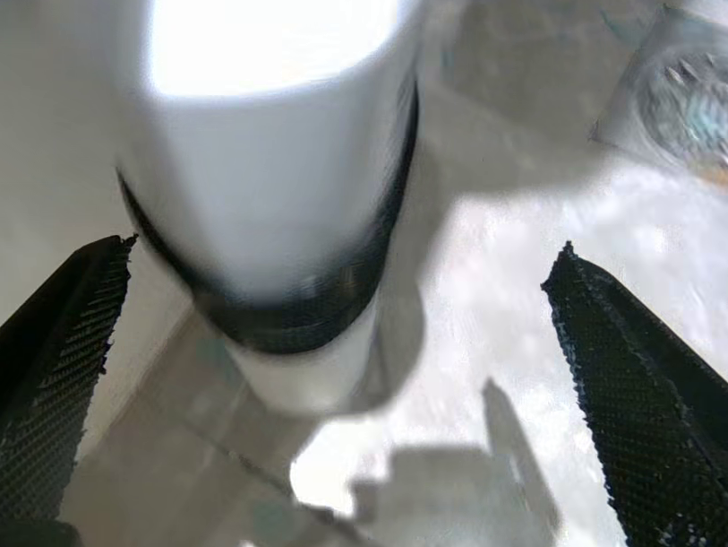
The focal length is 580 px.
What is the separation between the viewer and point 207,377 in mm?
258

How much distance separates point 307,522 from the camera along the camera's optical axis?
0.24 meters

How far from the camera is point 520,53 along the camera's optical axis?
1.066 feet

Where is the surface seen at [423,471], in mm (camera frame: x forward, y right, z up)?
(252, 25, -86)

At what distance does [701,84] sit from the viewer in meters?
0.32

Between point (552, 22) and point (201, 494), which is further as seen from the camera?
point (552, 22)

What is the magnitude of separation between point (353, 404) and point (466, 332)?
2.46 inches

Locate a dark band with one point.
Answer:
(295, 323)

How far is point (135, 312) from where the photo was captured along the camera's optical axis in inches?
10.43

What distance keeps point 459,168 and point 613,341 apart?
0.21 metres

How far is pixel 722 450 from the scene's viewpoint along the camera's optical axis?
0.08 meters

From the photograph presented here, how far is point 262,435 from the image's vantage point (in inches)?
9.90

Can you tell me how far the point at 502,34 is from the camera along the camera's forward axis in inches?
12.94

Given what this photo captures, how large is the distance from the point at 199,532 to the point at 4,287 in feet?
0.50

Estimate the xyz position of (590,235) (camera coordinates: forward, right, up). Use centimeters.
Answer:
(29.3, 10.7, 1.8)

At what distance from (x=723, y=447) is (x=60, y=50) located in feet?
1.17

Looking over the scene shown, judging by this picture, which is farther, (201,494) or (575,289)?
(201,494)

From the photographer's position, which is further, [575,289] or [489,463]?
[489,463]
